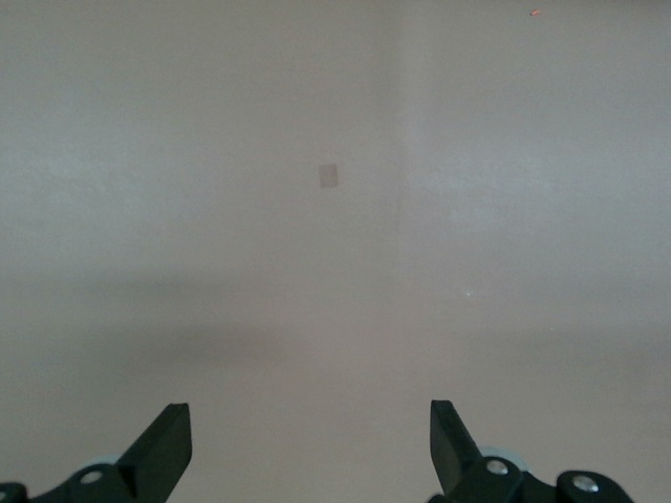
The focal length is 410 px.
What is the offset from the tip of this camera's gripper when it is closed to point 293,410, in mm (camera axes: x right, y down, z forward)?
(-53, 151, 395)

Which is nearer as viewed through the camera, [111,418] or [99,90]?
[99,90]

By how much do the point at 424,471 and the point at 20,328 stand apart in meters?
0.586

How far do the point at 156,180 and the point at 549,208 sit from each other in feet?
1.715

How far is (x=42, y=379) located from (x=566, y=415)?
727mm

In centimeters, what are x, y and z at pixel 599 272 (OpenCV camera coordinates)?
(35.8, 2.3, 55.4)

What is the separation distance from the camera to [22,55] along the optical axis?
50.8 centimetres

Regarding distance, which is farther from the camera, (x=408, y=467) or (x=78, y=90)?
(x=408, y=467)

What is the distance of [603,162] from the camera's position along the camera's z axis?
21.29 inches

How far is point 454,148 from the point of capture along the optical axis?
53.4 centimetres

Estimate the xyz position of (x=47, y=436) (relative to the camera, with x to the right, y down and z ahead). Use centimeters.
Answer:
(-39.9, 24.7, 55.2)

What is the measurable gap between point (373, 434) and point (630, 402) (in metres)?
0.367

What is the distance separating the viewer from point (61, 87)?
51.3cm

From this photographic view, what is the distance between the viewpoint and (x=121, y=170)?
0.524 metres

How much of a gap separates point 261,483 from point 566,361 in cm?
46.1

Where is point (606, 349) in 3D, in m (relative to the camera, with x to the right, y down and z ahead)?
(0.375, 0.131, 0.564)

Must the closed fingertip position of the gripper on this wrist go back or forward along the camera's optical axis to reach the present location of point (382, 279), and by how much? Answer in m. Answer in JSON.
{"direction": "forward", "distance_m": 0.382}

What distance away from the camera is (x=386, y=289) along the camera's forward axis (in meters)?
0.548

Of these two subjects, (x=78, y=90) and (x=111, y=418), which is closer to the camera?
(x=78, y=90)

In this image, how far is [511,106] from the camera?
1.742 feet

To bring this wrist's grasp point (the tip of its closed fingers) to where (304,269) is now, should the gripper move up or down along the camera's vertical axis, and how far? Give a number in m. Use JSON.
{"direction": "up", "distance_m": 0.044}

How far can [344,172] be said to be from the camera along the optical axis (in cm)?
53.3

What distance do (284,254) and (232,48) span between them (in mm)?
271

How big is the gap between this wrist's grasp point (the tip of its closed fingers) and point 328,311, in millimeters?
384

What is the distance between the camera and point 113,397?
550 mm
